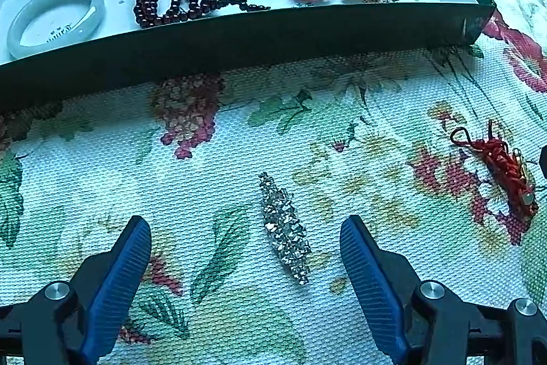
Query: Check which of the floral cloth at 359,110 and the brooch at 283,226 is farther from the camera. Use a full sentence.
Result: Between the floral cloth at 359,110 and the brooch at 283,226, the one lying at greater depth is the floral cloth.
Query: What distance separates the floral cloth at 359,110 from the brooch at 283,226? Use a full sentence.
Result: The estimated distance from the brooch at 283,226 to the floral cloth at 359,110 is 7 centimetres.
